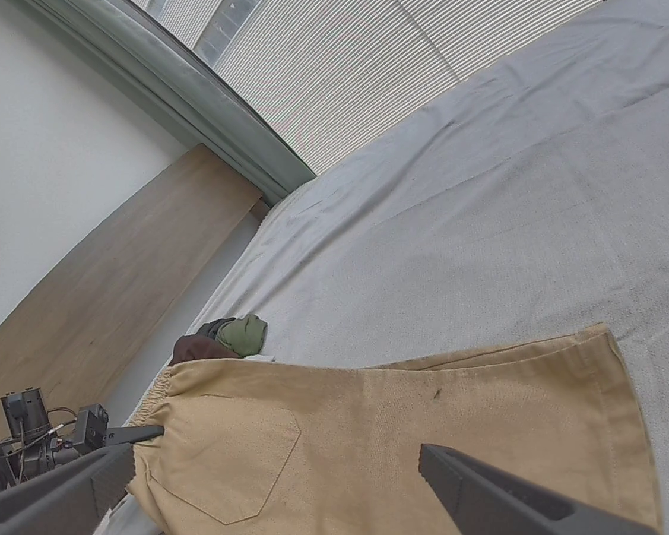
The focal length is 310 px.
Question: depth check: pixel (176, 37) vs pixel (323, 524), which is farther
Format: JSON
Answer: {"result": "pixel (176, 37)"}

Question: What distance is pixel (460, 458) from the camera at? In cm, please. Format: JSON
Answer: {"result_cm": 7.4}

Question: I want to know how far pixel (290, 31) is from the camera. In cm, please. Format: JSON
Answer: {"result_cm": 102.0}

Question: Work out how far pixel (369, 25) is from the camera's viewpoint. In cm, please. Format: JSON
Answer: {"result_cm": 94.8}

Question: How far back from the lens is pixel (434, 350)? In cm, please. Format: JSON
Answer: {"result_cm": 28.0}

Question: So how far away from us is pixel (208, 319) in this picture? In cm, please. Format: JSON
Answer: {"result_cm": 84.1}

Question: How long would a straight line from pixel (176, 37) to pixel (434, 350) be? In cm, please. Format: JSON
Answer: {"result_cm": 161.4}

Question: What's the straight distance from pixel (208, 319) over to pixel (290, 31)? In cm, please. Format: JSON
Answer: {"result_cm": 109.8}

